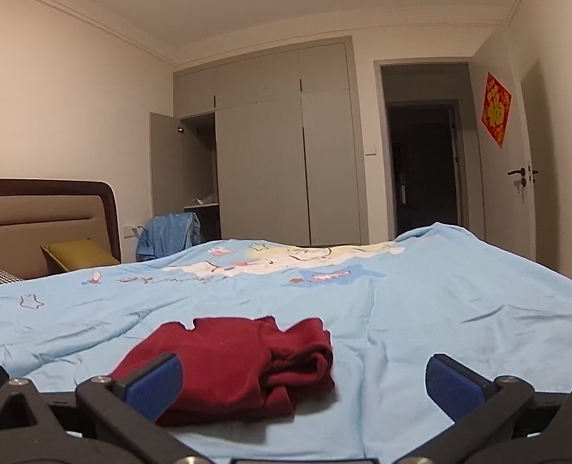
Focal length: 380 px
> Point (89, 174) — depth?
Point (89, 174) sits 253 cm from the camera.
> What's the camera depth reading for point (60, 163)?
The photo places point (60, 163) at a depth of 227 cm.
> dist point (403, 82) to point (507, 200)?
The distance separating point (403, 82) and point (507, 200) is roughly 208 cm.
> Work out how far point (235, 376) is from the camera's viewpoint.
The estimated depth of point (235, 376) from the camera is 34 cm.
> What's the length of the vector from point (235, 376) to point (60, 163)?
The distance of point (235, 376) from point (60, 163) is about 252 cm.
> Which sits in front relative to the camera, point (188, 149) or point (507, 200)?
Of the two, point (188, 149) and point (507, 200), the one nearest the camera is point (507, 200).
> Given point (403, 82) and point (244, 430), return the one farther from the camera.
Of the two, point (403, 82) and point (244, 430), the farther is point (403, 82).
